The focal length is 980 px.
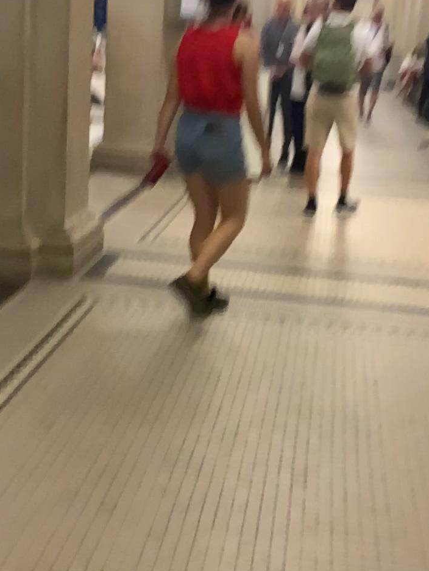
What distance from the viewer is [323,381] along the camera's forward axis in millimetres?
4154

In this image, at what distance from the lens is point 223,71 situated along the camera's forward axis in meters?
4.52

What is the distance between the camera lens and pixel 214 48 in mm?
4502

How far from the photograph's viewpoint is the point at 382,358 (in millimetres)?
4491

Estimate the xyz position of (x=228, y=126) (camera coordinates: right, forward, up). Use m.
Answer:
(0.06, 4.60, 0.75)

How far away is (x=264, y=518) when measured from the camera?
9.74ft

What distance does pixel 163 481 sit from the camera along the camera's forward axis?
316 cm

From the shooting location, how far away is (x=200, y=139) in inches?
181

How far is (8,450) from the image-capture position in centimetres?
330

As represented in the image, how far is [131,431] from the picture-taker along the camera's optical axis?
11.6ft
